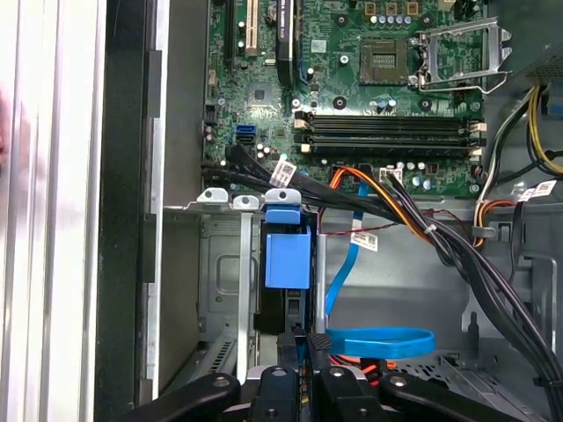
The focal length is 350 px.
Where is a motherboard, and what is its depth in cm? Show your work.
Pixel: (313, 87)
Opposite edges: (206, 97), (482, 98)
Size in pixels = √((482 - 206)² + (98 - 97)²) = 276 px
Real size ≈ 24.6 cm
Depth = focal length × real size / size in pixels = 350 × 24.6 / 276 = 31.2 cm
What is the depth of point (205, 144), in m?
0.31
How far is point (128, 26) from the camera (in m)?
0.16
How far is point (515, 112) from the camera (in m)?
0.30
